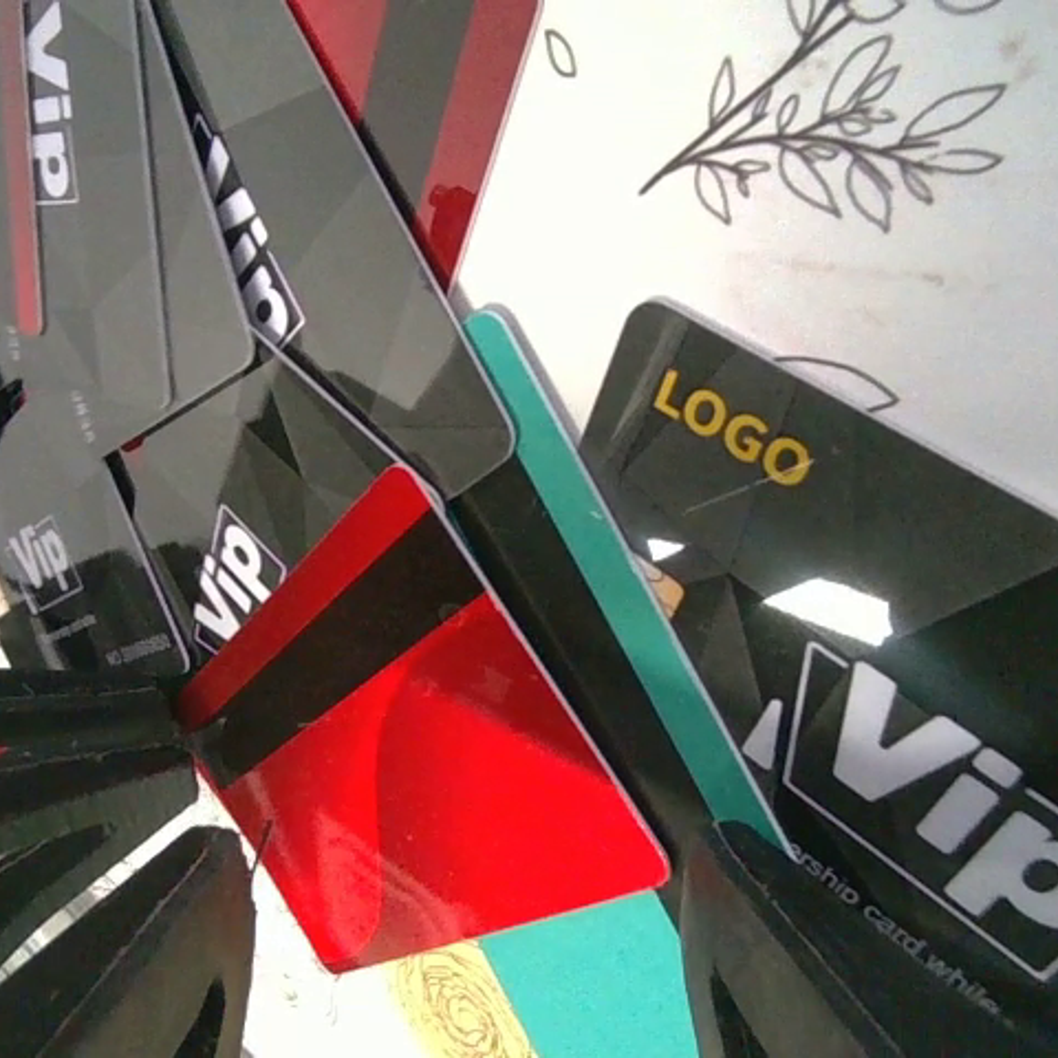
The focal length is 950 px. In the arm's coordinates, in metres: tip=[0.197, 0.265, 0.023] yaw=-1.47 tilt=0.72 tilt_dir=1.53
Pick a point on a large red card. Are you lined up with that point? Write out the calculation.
Large red card: at (400, 754)
Where the gripper would land if lowered vertically: (573, 801)
Error right in the picture ~ -0.028 m
Error up in the picture ~ -0.005 m (as if seen from straight overhead; perspective puts the point's pixel above the landing spot)
Picture right, in the arm's axes = (cos(yaw), sin(yaw)) = (cos(-1.47), sin(-1.47)) = (0.101, -0.995)
Picture up, in the arm's axes = (-sin(yaw), cos(yaw)) = (0.995, 0.101)
Move = error right * picture right + error up * picture up = -0.028 * (0.101, -0.995) + (-0.005) * (0.995, 0.101) = (-0.008, 0.027) m
Target = tip + move = (0.197, 0.265) + (-0.008, 0.027) = (0.189, 0.292) m
Length of the move = sqrt((-0.008)**2 + 0.027**2) = 0.028 m
Lined up (within 0.02 m)? 0.028 >= 0.02, so no
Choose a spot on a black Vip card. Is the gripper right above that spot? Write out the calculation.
Black Vip card: at (1043, 748)
Where the gripper would land if lowered vertically: (573, 801)
Error right in the picture ~ 0.043 m
Error up in the picture ~ 0.024 m
Picture right, in the arm's axes = (cos(yaw), sin(yaw)) = (cos(-1.47), sin(-1.47)) = (0.101, -0.995)
Picture up, in the arm's axes = (-sin(yaw), cos(yaw)) = (0.995, 0.101)
Move = error right * picture right + error up * picture up = 0.043 * (0.101, -0.995) + 0.024 * (0.995, 0.101) = (0.028, -0.040) m
Target = tip + move = (0.197, 0.265) + (0.028, -0.040) = (0.225, 0.225) m
Length of the move = sqrt(0.028**2 + (-0.040)**2) = 0.049 m
Lined up (within 0.02 m)? 0.049 >= 0.02, so no
